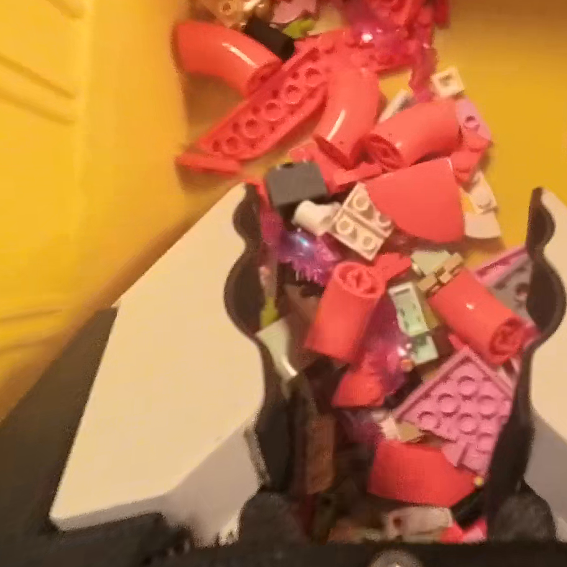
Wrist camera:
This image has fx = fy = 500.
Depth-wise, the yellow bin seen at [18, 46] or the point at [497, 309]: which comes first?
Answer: The yellow bin seen at [18, 46]
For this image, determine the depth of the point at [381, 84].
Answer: 0.152 m
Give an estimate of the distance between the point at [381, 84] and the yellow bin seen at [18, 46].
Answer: 0.094 m
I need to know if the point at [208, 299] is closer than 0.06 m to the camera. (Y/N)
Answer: N
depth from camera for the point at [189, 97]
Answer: 0.165 m
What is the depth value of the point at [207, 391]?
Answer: 0.081 m
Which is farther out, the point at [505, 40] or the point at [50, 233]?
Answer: The point at [505, 40]
